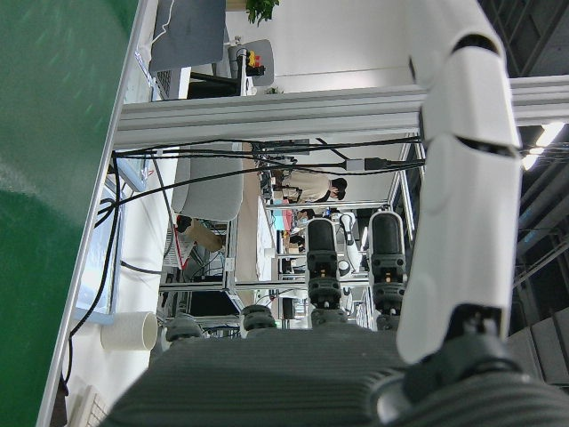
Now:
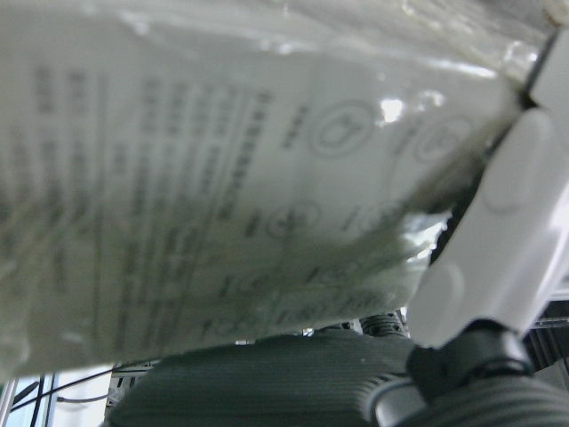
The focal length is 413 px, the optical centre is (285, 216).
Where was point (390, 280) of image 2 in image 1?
out of view
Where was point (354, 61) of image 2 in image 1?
out of view
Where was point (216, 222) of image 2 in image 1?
out of view
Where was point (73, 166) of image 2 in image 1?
out of view
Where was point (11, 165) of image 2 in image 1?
out of view
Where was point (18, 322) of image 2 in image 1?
out of view
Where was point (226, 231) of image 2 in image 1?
out of view
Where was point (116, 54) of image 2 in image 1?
out of view
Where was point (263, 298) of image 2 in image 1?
out of view
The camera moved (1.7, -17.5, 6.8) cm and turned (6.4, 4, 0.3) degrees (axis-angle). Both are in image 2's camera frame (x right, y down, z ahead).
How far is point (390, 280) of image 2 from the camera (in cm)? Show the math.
In image 1: out of view, so can't triangulate
Depth: about 14.2 cm
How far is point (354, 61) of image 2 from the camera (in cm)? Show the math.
In image 1: out of view, so can't triangulate
Depth: about 8.4 cm
